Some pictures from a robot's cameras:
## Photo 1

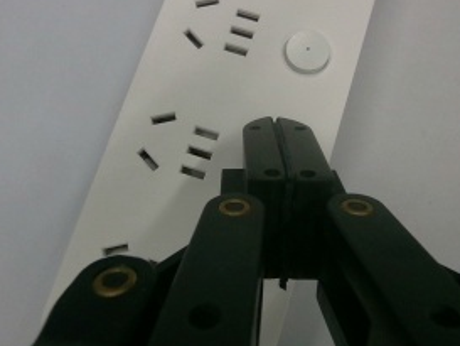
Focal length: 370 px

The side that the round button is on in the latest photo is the right.
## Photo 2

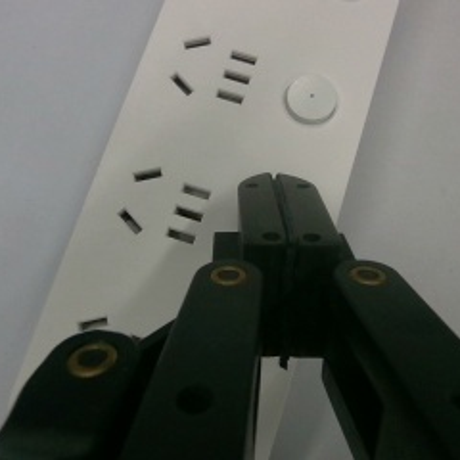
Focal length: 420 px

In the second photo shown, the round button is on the right.
